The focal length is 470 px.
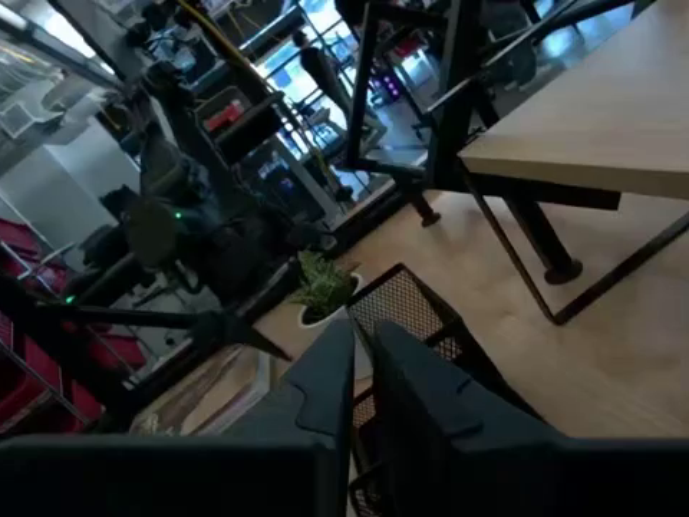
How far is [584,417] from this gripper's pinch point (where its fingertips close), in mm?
229

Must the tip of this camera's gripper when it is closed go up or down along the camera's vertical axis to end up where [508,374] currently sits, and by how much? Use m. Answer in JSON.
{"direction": "down", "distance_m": 0.065}

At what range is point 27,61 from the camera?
3.666m

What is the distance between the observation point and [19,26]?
3.400 metres

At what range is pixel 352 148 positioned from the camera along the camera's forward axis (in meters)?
0.623

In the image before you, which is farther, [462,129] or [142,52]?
[142,52]

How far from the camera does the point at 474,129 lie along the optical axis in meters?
0.348

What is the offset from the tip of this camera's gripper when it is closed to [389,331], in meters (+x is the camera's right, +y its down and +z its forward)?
(0.005, -0.004, -0.012)

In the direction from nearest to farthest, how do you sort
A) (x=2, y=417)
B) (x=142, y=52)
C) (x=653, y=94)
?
(x=653, y=94) < (x=142, y=52) < (x=2, y=417)

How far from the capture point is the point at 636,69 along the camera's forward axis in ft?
0.775

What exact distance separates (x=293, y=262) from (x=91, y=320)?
408mm

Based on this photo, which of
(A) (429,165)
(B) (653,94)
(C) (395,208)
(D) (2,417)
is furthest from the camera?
(D) (2,417)

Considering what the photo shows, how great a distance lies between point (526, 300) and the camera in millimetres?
397

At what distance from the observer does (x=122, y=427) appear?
29.77 inches

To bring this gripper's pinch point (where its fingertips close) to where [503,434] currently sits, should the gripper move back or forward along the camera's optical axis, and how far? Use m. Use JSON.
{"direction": "back", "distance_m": 0.051}

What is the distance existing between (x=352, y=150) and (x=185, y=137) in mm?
258

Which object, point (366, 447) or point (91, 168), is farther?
point (91, 168)

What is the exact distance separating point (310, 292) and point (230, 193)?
232 mm

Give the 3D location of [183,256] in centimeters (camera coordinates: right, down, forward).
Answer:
(-16.9, -0.2, 47.6)

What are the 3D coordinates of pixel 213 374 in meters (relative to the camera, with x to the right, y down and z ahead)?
(-0.190, 0.166, 0.659)

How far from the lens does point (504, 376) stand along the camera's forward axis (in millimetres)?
343

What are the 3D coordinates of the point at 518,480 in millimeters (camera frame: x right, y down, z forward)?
(15, 20, 42)

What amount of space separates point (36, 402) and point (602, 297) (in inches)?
116.95

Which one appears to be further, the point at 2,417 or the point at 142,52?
the point at 2,417

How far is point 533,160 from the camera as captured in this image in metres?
0.221

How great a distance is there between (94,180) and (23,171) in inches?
21.34

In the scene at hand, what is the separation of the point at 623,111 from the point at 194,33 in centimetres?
146.5
